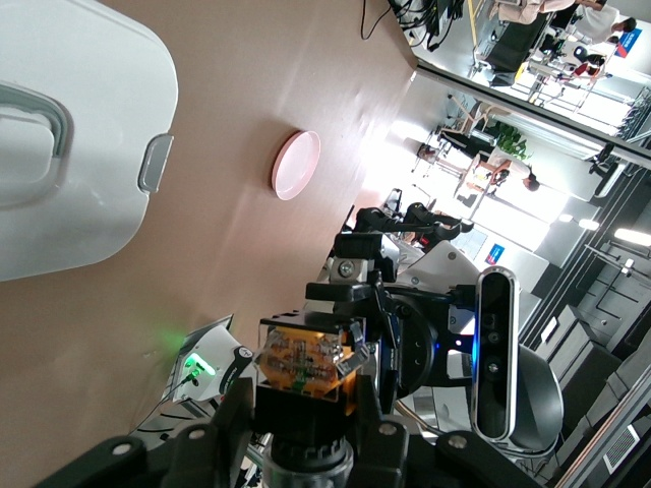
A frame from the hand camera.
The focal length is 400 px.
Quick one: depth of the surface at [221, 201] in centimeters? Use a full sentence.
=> In this image, the depth of the surface at [221, 201] is roughly 82.0 centimetres.
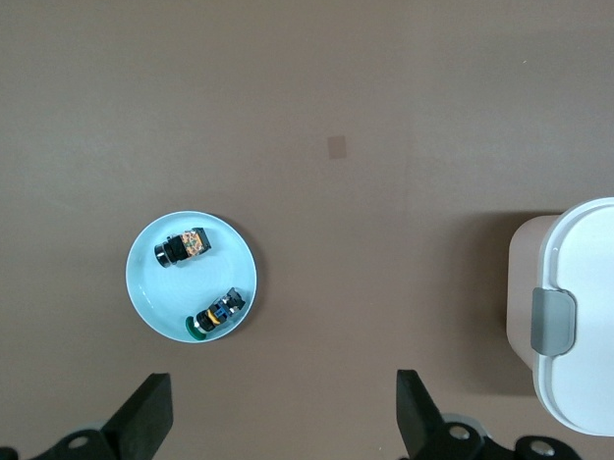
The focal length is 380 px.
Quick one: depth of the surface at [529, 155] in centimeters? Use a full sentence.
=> In this image, the depth of the surface at [529, 155] is roughly 49.7 centimetres.
